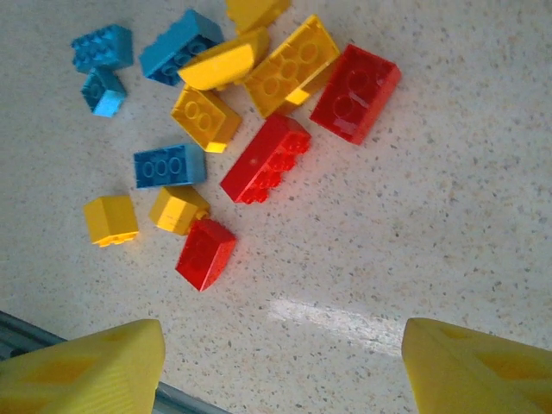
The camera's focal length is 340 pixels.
How far does the camera sit from the yellow brick at x=109, y=216? [millimetres] Answer: 310 millimeters
Given the gripper's current pointing direction, how far ahead of the fingertips is the small red lego at x=210, y=245? [millimetres] Answer: 151 millimeters
Estimate the left/right move needed to align the gripper with the yellow brick at x=109, y=216. [millimetres] Answer: left 157 millimeters
The small red lego at x=210, y=245 right of the gripper? Answer: no
